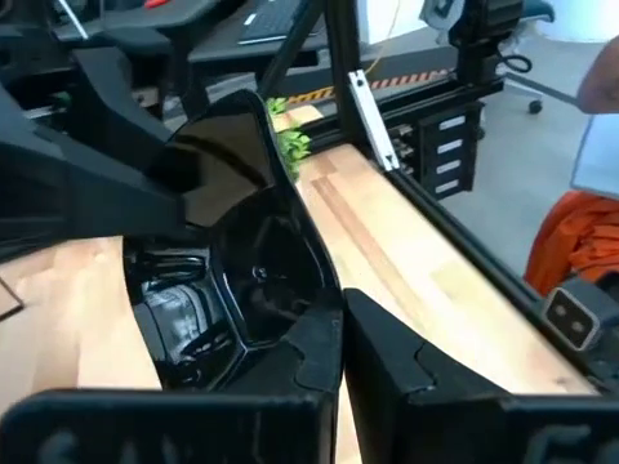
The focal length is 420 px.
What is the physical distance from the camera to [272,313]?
132mm

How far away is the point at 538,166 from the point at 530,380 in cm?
155.1

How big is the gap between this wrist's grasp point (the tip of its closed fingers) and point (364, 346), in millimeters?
31

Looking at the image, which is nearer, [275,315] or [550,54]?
[275,315]

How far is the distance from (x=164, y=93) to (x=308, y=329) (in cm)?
18.7

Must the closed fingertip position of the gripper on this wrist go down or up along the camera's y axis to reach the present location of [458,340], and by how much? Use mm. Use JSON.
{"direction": "down", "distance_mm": 80}

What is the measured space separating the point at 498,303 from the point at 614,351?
102 mm

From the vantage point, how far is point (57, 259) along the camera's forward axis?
1.877 ft

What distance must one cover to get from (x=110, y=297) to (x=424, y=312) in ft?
1.200

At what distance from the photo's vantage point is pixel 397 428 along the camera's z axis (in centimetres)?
6.2

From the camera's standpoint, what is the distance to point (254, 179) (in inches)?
4.85

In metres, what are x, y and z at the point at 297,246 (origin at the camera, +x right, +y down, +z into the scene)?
(-0.004, 0.004, 0.119)

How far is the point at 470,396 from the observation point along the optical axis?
0.057 m

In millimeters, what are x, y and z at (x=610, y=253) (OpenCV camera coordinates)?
(428, 30, 595)

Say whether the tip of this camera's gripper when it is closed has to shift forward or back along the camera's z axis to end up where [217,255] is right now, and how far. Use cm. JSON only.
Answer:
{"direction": "forward", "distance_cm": 3.3}

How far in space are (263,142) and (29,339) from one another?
492mm

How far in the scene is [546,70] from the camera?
226.3cm

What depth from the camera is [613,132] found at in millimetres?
641

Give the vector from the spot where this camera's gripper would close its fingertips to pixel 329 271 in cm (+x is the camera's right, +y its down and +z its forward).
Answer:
(-0.3, -1.0, 0.1)

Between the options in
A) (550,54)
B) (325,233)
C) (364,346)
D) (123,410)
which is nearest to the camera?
(123,410)

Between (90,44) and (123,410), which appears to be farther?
(90,44)

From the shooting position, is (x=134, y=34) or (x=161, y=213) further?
(x=134, y=34)

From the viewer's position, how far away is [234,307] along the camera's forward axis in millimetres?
142

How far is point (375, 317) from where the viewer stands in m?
0.087

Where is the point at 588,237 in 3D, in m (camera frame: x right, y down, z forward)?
(0.436, 0.009, 0.655)

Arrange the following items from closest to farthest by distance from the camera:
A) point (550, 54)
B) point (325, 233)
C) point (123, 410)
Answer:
point (123, 410)
point (325, 233)
point (550, 54)

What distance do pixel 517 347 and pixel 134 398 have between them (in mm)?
399
